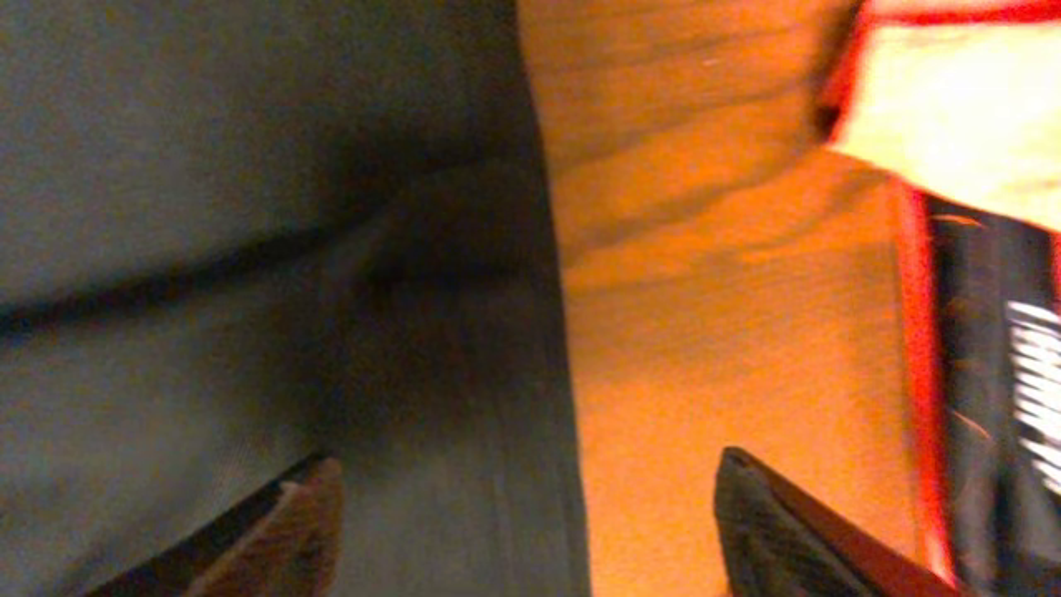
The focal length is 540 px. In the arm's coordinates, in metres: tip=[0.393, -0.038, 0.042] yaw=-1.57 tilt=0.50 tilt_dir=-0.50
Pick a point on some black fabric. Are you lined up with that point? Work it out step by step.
Black fabric: pixel (310, 130)
Spot straight below the gripper: (476, 426)
Gap right in the image ≈ -0.042 m
Gap up in the image ≈ 0.076 m
Image right, in the arm's axes = (cos(yaw), sin(yaw)) = (cos(-1.57), sin(-1.57)) = (0.001, -1.000)
Image up, in the arm's axes = (-sin(yaw), cos(yaw)) = (1.000, 0.001)
Move = gap right × image right + gap up × image up = -0.042 × (0.001, -1.000) + 0.076 × (1.000, 0.001) = (0.076, 0.042) m
Target = tip + move = (0.393, -0.038) + (0.076, 0.042) = (0.469, 0.004) m
Distance to move = √(0.076² + 0.042²) = 0.087 m
Lined up (within 0.02 m)? 0.087 ≥ 0.02, so no
